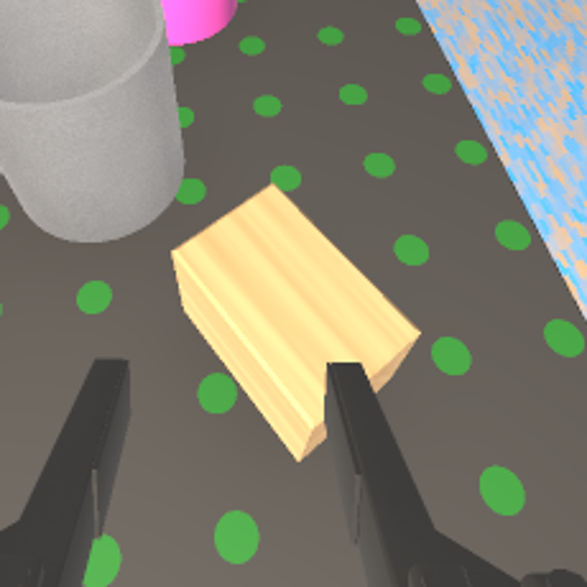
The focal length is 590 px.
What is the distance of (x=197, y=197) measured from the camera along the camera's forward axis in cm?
27.3

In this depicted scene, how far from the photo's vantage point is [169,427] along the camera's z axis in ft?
0.770

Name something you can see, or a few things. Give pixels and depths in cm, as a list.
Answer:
- block [287,312]: 19.6 cm
- mug [54,54]: 24.6 cm

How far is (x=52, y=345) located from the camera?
242mm

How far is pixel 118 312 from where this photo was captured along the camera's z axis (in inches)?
9.81

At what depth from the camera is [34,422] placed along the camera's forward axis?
0.230 metres

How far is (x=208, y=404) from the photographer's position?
239 millimetres
